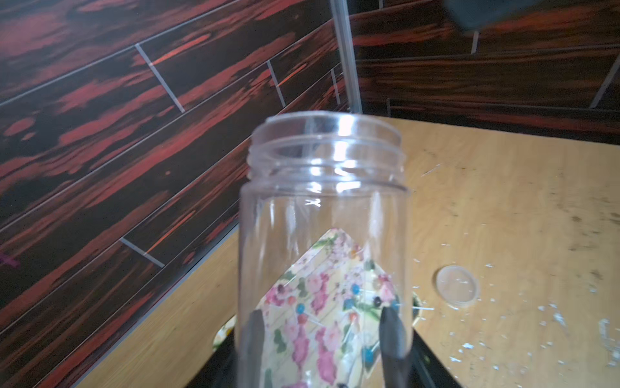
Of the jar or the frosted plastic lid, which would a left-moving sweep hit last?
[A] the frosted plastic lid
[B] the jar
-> [B]
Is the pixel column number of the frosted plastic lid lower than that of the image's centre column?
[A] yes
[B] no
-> [B]
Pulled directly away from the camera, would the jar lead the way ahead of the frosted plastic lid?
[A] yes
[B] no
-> [B]
